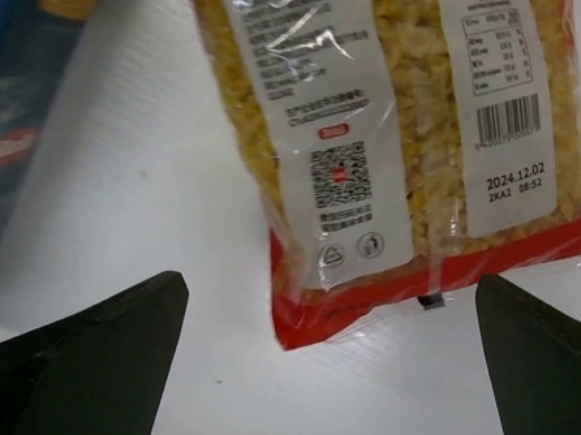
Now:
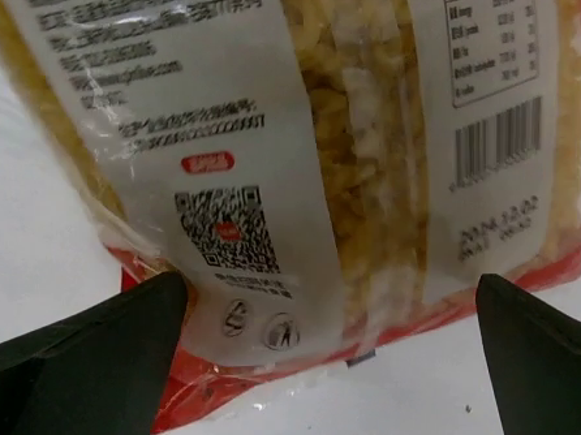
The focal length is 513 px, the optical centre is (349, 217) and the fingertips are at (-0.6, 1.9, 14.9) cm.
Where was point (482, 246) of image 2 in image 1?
[505, 193]
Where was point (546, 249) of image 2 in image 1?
[561, 210]
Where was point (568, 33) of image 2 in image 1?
[558, 61]
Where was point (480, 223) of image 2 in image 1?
[501, 175]
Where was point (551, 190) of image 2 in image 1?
[555, 162]
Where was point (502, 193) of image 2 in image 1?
[515, 156]
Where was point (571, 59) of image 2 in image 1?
[561, 77]
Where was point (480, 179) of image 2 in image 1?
[497, 143]
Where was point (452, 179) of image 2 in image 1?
[477, 140]
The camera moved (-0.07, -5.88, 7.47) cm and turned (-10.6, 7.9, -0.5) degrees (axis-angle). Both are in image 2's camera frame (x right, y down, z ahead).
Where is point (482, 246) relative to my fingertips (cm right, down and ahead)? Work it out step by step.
Match in image 1: (505, 193)
Lens distortion: small
With the camera's turn undone = (505, 193) rotated by (10.6, -7.9, 0.5) degrees = (434, 99)
Shift in y = 99 − 246 = -147 px
Pixels from centre = 99 − 217 = -118 px
Depth = (focal length × move down − pixels from centre × move ahead) / shift = (513 × (-5.88) − (-118) × 7.47) / (-147) = (-3016.44 − (-881.46)) / (-147) = -2134.98 / (-147) = 14.5 cm
Right of the camera = (x − centre x) × depth / focal length = (482 − 349) × 14.5 / 513 = 3.8 cm
Down from the camera = (y − centre y) × depth / focal length = (246 − 217) × 14.5 / 513 = 0.8 cm
From the fingertips = (right, down, depth) − fingertips = (3.8, 0.8, 14.5) − (-0.6, 1.9, 14.9) = (4.4, -1.1, -0.4) cm
Would closing now pinch that exact spot? maybe
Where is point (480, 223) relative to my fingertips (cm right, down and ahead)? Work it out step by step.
Match in image 1: (501, 175)
Lens distortion: small
With the camera's turn undone = (501, 175) rotated by (10.6, -7.9, 0.5) degrees = (431, 81)
Shift in y = 81 − 223 = -142 px
Pixels from centre = 81 − 217 = -136 px
Depth = (focal length × move down − pixels from centre × move ahead) / shift = (513 × (-5.88) − (-136) × 7.47) / (-142) = (-3016.44 − (-1015.92)) / (-142) = -2000.52 / (-142) = 14.1 cm
Right of the camera = (x − centre x) × depth / focal length = (480 − 349) × 14.1 / 513 = 3.6 cm
Down from the camera = (y − centre y) × depth / focal length = (223 − 217) × 14.1 / 513 = 0.2 cm
From the fingertips = (right, down, depth) − fingertips = (3.6, 0.2, 14.1) − (-0.6, 1.9, 14.9) = (4.2, -1.7, -0.8) cm
Would closing now pinch that exact spot? maybe
